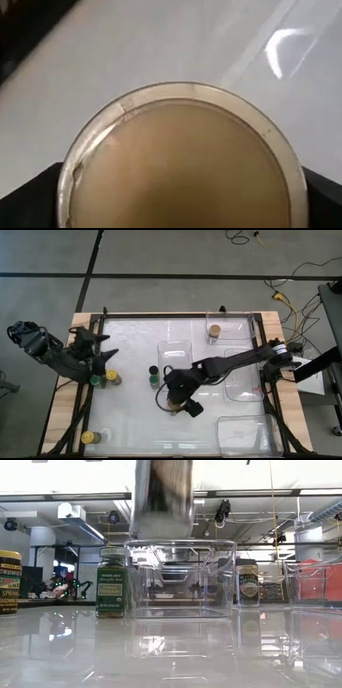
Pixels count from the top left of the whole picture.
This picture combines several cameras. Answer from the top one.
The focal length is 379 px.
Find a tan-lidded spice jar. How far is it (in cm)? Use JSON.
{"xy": [182, 200], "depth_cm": 8.6}
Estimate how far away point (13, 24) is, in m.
1.330
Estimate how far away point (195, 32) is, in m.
0.342
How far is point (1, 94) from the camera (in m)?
0.330
